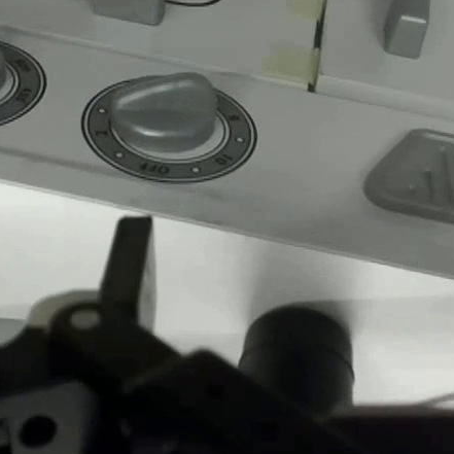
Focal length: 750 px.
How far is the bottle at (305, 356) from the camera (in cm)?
21.8
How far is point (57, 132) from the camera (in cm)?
24.4
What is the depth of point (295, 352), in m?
0.21
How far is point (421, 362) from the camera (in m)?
0.23
